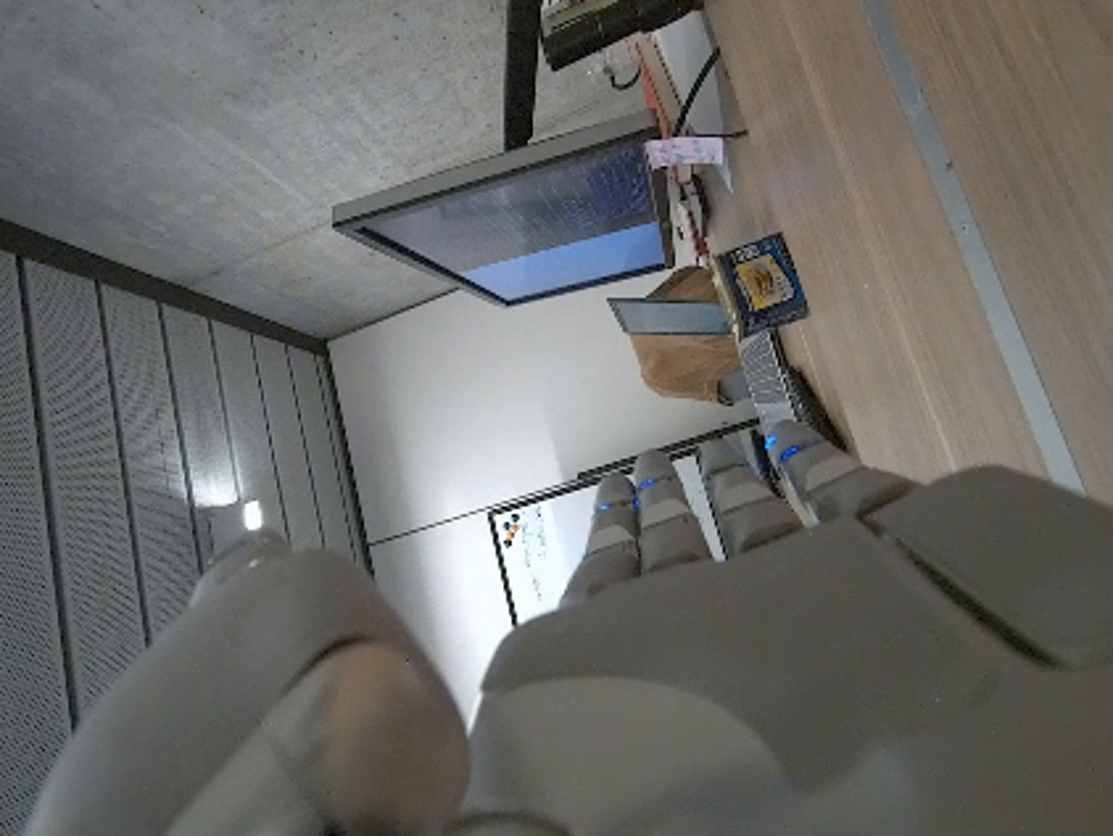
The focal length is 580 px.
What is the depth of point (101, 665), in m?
1.382
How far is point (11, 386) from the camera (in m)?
1.367
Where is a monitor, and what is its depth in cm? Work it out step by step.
Position in the image: (534, 225)
Edges: (400, 259), (663, 187)
Size in the image = √((663 - 400)² + (259 - 187)²) = 273 px
Actual size ≈ 36.1 cm
Depth = focal length × actual size / size in the image = 580 × 36.1 / 273 = 76.7 cm
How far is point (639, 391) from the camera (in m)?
2.276
